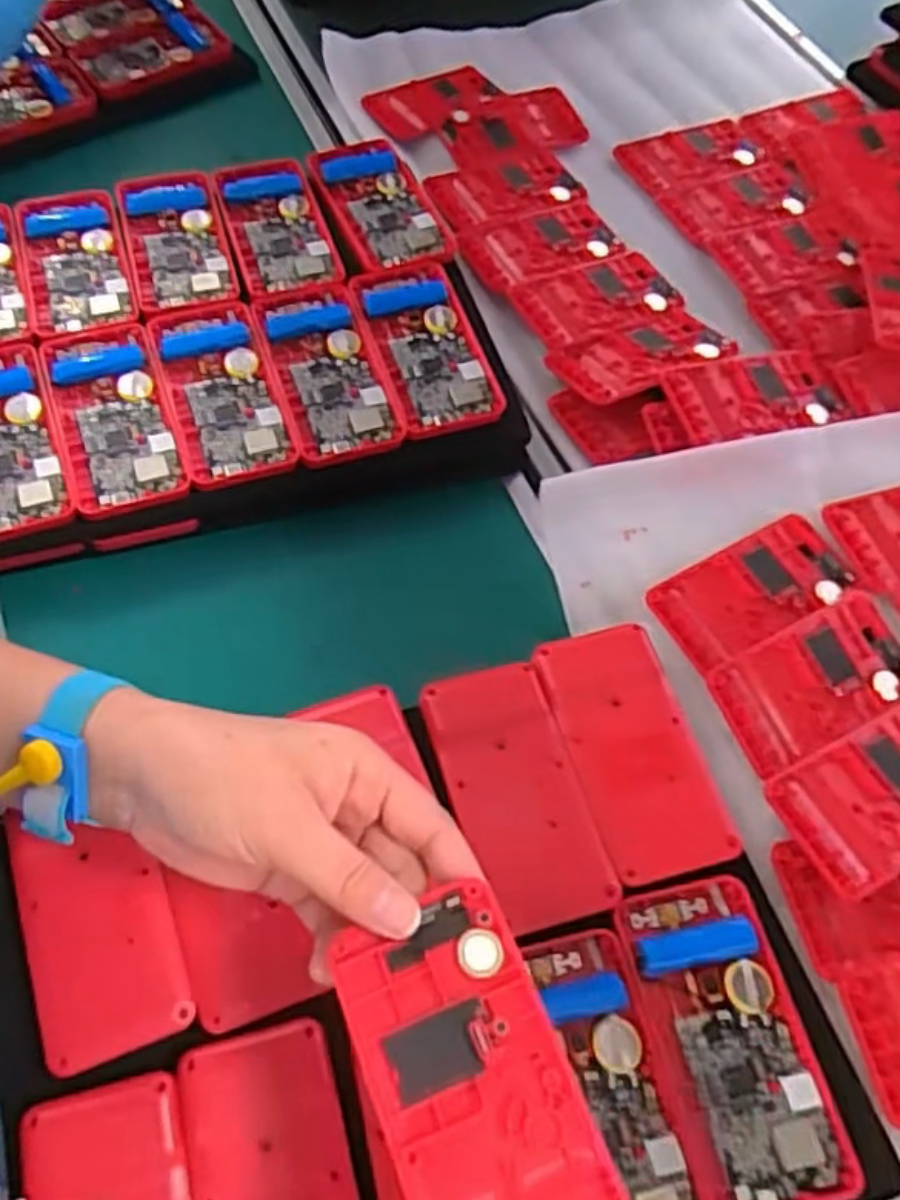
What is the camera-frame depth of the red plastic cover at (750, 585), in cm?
49.4
